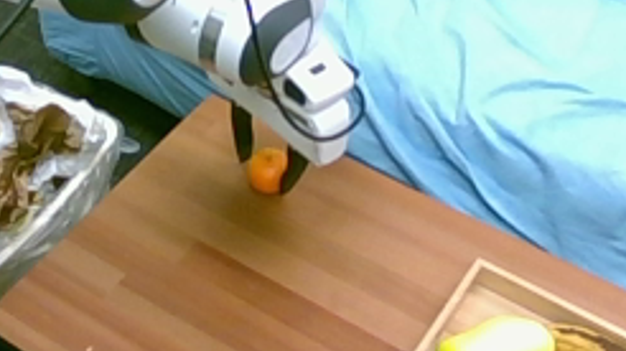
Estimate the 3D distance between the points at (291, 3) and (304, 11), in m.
0.016
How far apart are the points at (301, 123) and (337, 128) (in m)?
0.042
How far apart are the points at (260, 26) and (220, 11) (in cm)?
4.3
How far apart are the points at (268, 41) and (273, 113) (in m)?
0.208
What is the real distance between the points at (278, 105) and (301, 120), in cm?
3.6
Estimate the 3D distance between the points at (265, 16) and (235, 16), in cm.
2.9
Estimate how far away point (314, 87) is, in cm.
106.2
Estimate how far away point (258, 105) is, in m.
1.165
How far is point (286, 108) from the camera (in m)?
1.126
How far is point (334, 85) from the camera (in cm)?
106.9
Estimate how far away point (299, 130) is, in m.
1.125
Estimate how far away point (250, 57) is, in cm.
95.5
